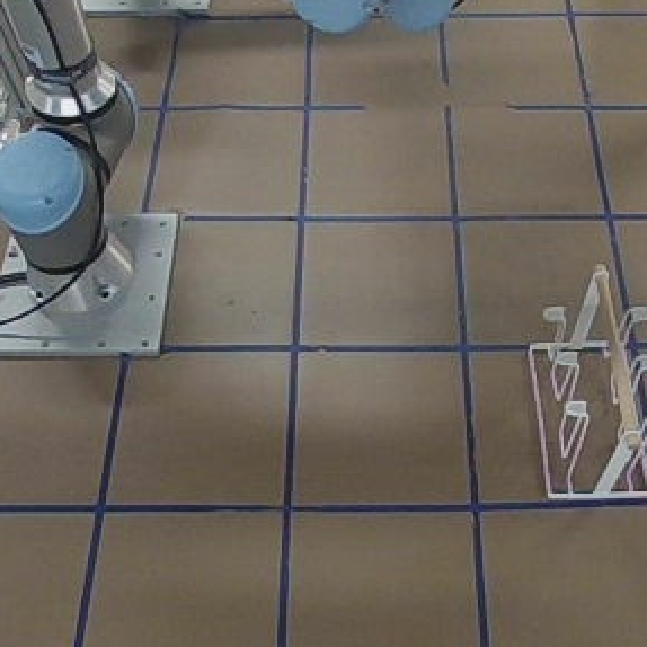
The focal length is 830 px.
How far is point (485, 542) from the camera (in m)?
1.036
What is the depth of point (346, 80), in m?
1.453
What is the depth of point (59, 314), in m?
1.186
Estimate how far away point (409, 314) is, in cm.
120.9
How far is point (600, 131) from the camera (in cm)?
139.0
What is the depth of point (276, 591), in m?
1.008
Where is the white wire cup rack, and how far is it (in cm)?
(596, 422), 111.2 cm
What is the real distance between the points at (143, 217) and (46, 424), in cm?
36.2
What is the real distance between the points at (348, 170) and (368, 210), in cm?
9.1
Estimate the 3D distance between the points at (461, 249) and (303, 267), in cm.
24.1
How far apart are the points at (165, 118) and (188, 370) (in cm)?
50.3
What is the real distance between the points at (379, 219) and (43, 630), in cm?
74.5
